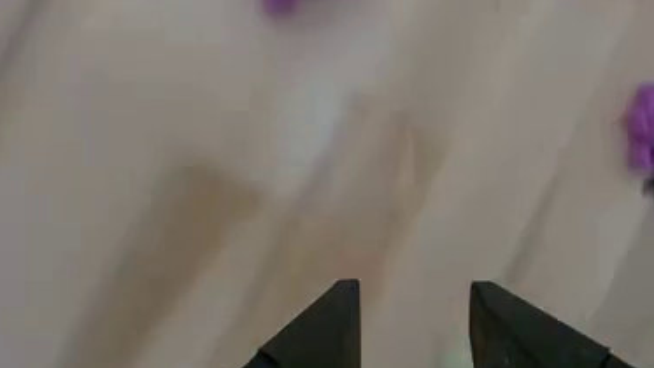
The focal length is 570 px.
**Question:** Depth estimate for the spot at (625, 92), please.
A) 320mm
B) 224mm
C) 110mm
D) 157mm
**Answer:** B

**Question:** ok so the spot at (376, 335) and the spot at (319, 311), which one is further away from the camera in this shot
A) the spot at (319, 311)
B) the spot at (376, 335)
**Answer:** B

**Question:** I want to know how far the spot at (567, 11) is from the camera.
A) 386mm
B) 218mm
**Answer:** B

**Question:** If I'm looking through this camera, how far away is the spot at (481, 270)?
A) 336mm
B) 216mm
**Answer:** B

**Question:** The spot at (62, 69) is how far from the camera?
A) 185mm
B) 108mm
C) 63mm
**Answer:** A

**Question:** Estimate depth: the spot at (491, 13).
A) 113mm
B) 749mm
C) 399mm
D) 212mm
**Answer:** D

**Question:** How far is the spot at (62, 69) away from the spot at (376, 335)?
A) 242mm
B) 139mm
**Answer:** B

